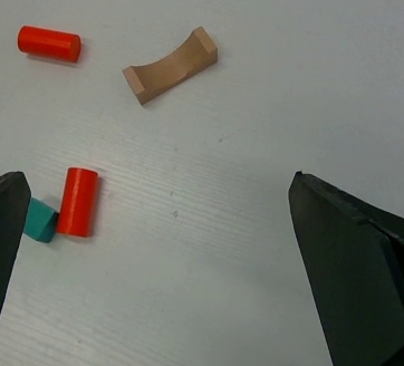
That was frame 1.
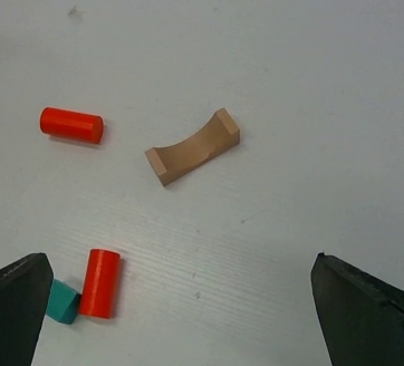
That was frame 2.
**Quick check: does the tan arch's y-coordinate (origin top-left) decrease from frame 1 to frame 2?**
no

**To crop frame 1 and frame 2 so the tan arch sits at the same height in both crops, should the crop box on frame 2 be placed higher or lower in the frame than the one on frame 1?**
lower

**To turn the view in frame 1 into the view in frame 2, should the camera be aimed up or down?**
up

